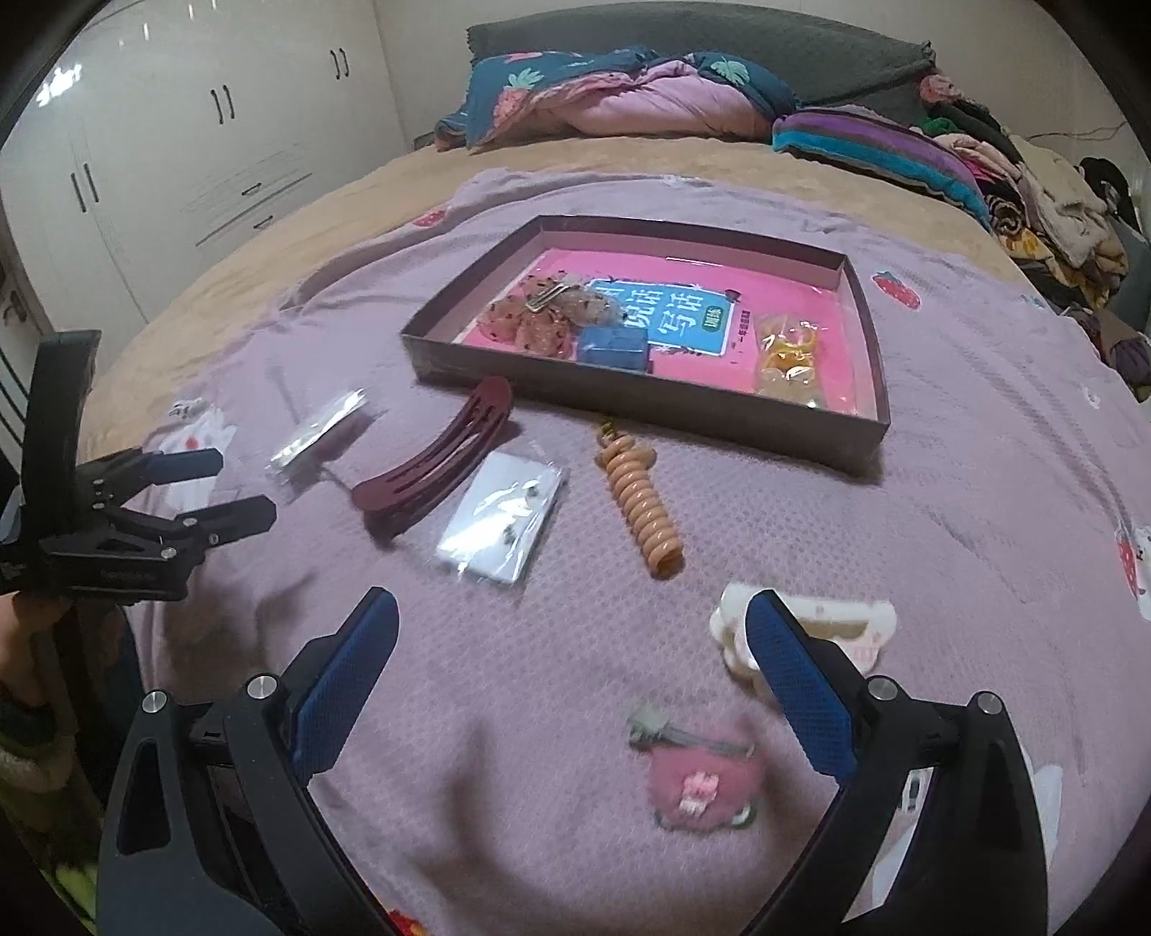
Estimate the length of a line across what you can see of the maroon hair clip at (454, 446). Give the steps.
Real size ≈ 9.6 cm
Edge pixels: (370, 517), (512, 399)
Size in pixels = √((512 − 370)² + (517 − 399)²) = 185 px
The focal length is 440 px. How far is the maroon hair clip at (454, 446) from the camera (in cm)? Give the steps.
Distance = focal length × real size ÷ size in pixels = 440 × 9.6 ÷ 185 = 22.8 cm
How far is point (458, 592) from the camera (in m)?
0.188
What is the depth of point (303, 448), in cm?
23.8
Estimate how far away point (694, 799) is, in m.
0.108
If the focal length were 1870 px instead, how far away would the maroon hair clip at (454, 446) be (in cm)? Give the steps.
Distance = focal length × real size ÷ size in pixels = 1870 × 9.6 ÷ 185 = 97.0 cm
